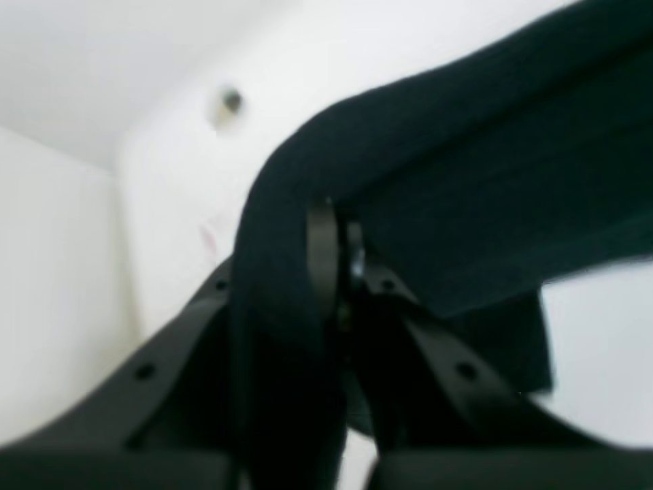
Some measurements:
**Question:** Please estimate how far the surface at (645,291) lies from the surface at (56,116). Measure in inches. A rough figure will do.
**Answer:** 31 in

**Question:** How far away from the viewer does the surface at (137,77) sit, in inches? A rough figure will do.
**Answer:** 23 in

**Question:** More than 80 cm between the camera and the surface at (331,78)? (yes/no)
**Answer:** no

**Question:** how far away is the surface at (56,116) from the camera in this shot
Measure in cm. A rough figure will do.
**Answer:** 58 cm

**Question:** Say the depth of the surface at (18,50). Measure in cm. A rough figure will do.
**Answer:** 48 cm

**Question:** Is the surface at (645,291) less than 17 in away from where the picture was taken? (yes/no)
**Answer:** yes

